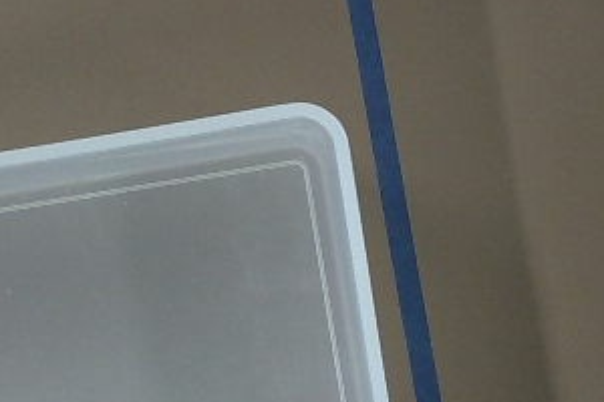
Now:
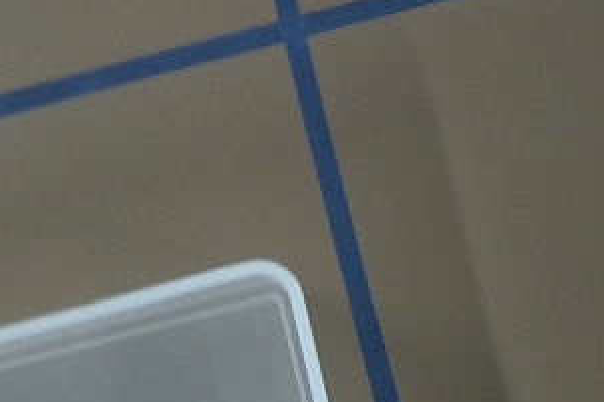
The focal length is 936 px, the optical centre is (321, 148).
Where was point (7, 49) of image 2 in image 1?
out of view
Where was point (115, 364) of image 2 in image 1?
[128, 216]
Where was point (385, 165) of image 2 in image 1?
[426, 35]
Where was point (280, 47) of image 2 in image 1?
out of view
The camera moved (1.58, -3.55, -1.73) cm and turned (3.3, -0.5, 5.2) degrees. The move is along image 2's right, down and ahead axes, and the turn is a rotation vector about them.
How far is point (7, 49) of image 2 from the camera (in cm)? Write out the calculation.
In image 1: out of view, so can't triangulate
Estimated depth ≈ 41.0 cm
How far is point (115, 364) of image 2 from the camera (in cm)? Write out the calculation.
In image 1: (128, 216)
Lens distortion: small
Without the rotation = (128, 216) rotated by (-3.3, 0.5, -5.2) degrees = (145, 287)
Disparity in y = 287 - 364 = -77 px
Pixels from centre = 287 - 148 = 139 px
Depth = (focal length · move down - pixels from centre · move ahead) / disparity = (936 · (-3.55) - 139 · (-1.73)) / (-77) = (-3322.8 - (-240.47)) / (-77) = -3082.33 / (-77) = 40.0 cm
